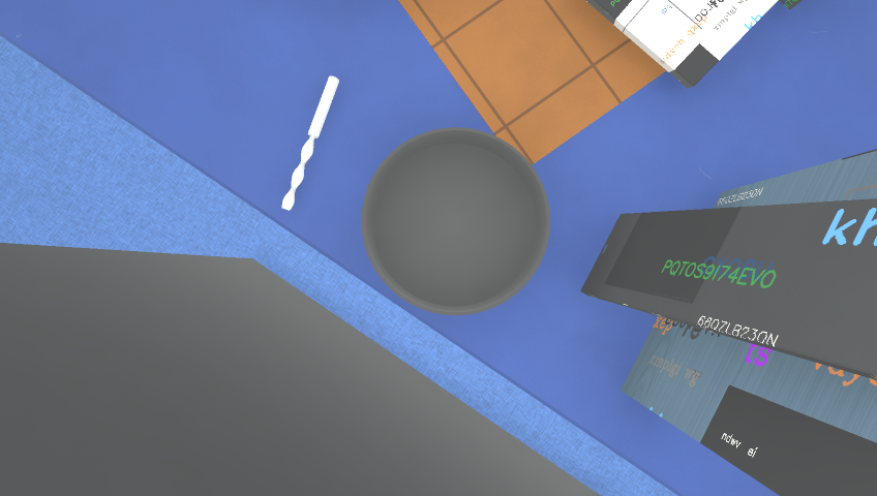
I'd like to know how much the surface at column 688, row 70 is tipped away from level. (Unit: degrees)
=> 23
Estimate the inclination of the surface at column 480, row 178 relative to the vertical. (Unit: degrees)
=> 90
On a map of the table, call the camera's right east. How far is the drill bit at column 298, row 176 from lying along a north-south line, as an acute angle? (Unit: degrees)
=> 21
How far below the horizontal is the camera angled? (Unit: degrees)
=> 87
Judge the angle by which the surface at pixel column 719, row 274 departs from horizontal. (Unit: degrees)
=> 80
